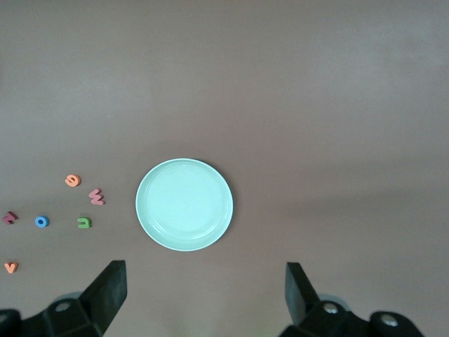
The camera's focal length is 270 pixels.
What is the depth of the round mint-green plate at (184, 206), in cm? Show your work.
True span: about 19.8 cm
Opposite edges: (136, 205), (232, 205)
Apparent span = 232 - 136 = 96 px
Depth = focal length * true span / apparent span = 270 * 19.8 / 96 = 55.7 cm
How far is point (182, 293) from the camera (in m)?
0.623
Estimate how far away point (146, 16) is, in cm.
50.7
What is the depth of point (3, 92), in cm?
54.0
